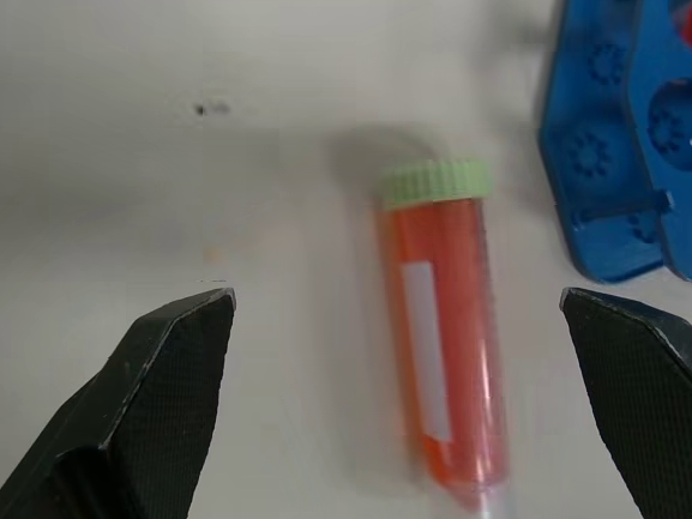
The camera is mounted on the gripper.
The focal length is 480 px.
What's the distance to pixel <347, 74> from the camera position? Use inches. about 6 inches
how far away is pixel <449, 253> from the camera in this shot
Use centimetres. about 14 centimetres
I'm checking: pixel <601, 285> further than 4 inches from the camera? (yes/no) yes
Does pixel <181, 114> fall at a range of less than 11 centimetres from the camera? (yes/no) no
